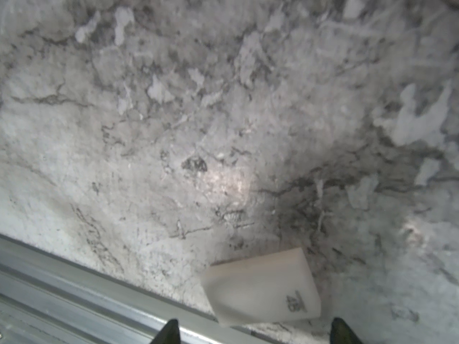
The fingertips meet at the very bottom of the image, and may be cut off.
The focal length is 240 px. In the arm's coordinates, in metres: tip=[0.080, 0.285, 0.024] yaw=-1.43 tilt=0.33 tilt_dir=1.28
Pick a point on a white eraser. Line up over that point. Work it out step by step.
White eraser: pixel (263, 288)
Going straight down, the gripper lands at: (261, 325)
Error right in the picture ≈ 0.000 m
Error up in the picture ≈ 0.017 m
Picture right, in the arm's axes = (cos(yaw), sin(yaw)) = (cos(-1.43), sin(-1.43)) = (0.140, -0.990)
Picture up, in the arm's axes = (-sin(yaw), cos(yaw)) = (0.990, 0.140)
Move = error right * picture right + error up * picture up = 0.000 * (0.140, -0.990) + 0.017 * (0.990, 0.140) = (0.017, 0.002) m
Goal = tip + move = (0.080, 0.285) + (0.017, 0.002) = (0.097, 0.287) m
Distance to move = sqrt(0.017^2 + 0.002^2) = 0.017 m
Lined up already (within 0.02 m)? 0.017 < 0.02, so yes
